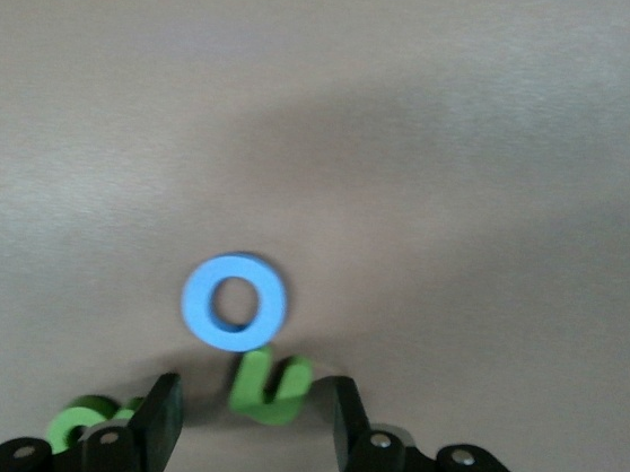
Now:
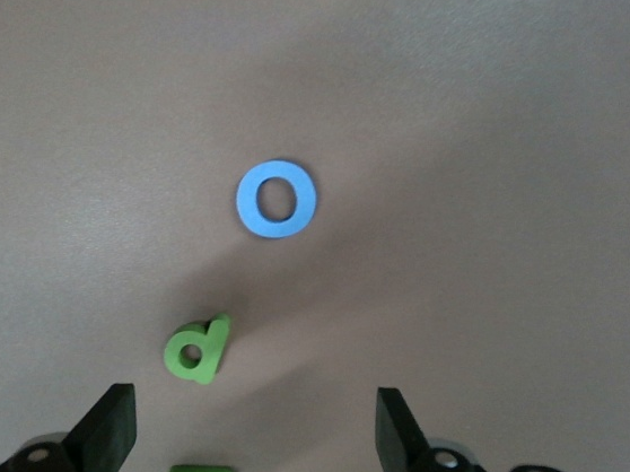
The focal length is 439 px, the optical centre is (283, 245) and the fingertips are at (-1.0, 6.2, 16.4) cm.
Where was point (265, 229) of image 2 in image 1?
[217, 338]
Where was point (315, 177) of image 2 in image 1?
[290, 283]
